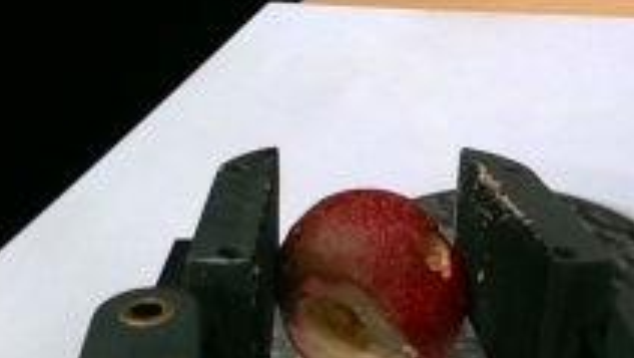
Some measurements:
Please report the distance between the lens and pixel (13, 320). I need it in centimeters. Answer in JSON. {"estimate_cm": 44.4}
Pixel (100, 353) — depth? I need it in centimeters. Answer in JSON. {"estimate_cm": 6.2}
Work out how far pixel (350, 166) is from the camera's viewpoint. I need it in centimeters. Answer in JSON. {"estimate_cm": 38.8}
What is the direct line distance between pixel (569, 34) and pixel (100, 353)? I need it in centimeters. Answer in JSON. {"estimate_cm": 36.8}
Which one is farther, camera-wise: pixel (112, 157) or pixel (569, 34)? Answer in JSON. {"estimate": "pixel (112, 157)"}
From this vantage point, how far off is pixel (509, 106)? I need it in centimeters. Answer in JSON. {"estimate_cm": 35.8}
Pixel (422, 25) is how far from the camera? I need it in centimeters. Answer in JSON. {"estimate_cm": 45.7}
